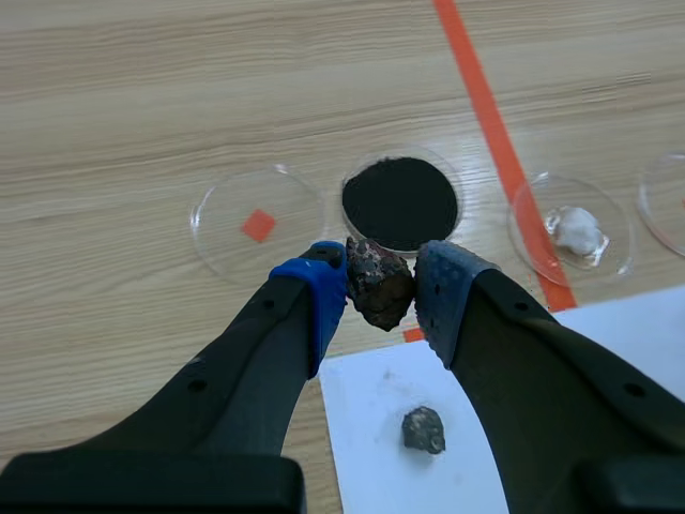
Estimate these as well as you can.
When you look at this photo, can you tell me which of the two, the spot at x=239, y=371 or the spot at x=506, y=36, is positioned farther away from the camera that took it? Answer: The spot at x=506, y=36.
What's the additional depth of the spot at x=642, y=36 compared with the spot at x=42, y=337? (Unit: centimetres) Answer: 12cm.
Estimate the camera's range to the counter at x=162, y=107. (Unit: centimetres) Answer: 33cm.
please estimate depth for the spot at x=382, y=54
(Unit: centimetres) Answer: 36cm.
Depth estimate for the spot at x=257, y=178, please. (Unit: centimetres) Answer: 31cm.
